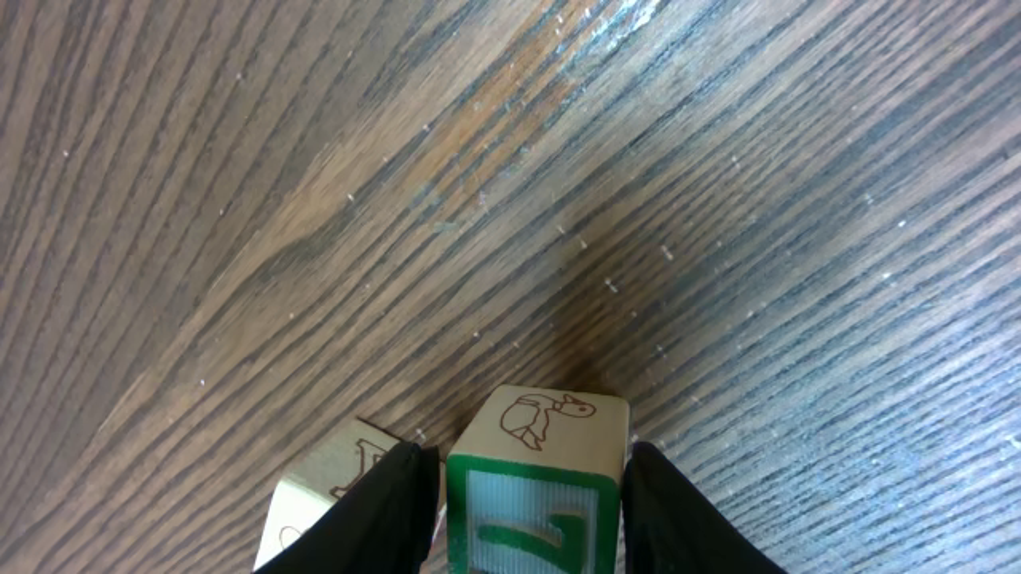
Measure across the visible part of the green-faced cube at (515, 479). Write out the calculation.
Actual span ≈ 2.9 cm
Edge pixels: (447, 478), (619, 481)
Apparent span = √((619 - 447)² + (481 - 478)²) = 172 px
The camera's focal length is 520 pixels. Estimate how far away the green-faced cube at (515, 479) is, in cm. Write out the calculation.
Depth = focal length × actual span / apparent span = 520 × 2.9 / 172 = 8.8 cm
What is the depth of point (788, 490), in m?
0.106
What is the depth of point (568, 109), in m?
0.101
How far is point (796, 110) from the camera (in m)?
0.091
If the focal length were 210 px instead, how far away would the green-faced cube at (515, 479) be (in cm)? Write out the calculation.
Depth = focal length × actual span / apparent span = 210 × 2.9 / 172 = 3.5 cm
